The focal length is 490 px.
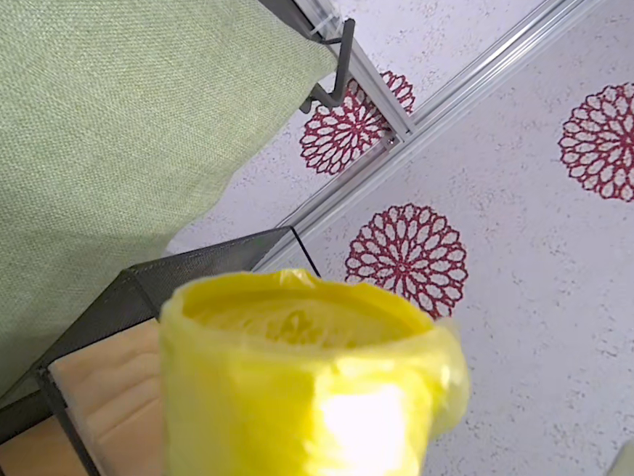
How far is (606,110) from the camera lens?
71.6cm

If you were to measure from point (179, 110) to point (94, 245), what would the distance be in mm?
101

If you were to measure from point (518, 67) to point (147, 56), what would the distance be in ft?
2.274

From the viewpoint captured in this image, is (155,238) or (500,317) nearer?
(155,238)

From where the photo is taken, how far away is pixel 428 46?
71.0cm

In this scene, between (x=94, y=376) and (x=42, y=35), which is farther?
(x=94, y=376)

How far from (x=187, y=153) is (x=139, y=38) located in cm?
8.2

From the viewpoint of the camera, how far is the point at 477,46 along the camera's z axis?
29.84 inches

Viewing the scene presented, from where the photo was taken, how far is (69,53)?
0.239 m

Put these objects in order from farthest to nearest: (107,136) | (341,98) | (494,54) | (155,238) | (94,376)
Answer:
1. (494,54)
2. (341,98)
3. (155,238)
4. (94,376)
5. (107,136)

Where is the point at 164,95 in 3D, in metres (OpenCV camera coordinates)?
(-0.094, -0.082, 0.291)

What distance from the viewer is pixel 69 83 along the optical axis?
24.7cm

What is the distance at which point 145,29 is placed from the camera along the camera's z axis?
26.4 cm

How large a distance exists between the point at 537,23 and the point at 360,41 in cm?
31.9

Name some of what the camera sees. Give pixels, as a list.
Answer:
- roll (293, 413)

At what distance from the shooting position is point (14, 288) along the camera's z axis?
300 mm

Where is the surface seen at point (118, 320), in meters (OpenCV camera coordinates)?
(-0.131, 0.050, 0.320)

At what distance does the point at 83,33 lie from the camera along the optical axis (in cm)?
23.9
